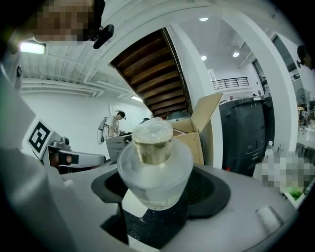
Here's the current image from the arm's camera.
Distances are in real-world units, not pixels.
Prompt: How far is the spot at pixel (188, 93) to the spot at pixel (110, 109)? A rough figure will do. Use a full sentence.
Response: The real-world distance between the spot at pixel (188, 93) and the spot at pixel (110, 109) is approximately 2.9 meters.

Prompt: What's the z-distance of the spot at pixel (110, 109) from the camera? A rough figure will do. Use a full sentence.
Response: In this image, the depth of the spot at pixel (110, 109) is roughly 2.5 meters.

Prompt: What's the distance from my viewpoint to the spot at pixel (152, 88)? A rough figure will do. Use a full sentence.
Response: The depth of the spot at pixel (152, 88) is 2.0 meters.

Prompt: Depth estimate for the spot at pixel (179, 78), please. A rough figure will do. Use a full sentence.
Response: The camera is separated from the spot at pixel (179, 78) by 1.6 meters.

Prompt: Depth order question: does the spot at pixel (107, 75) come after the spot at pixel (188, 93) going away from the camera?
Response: No.

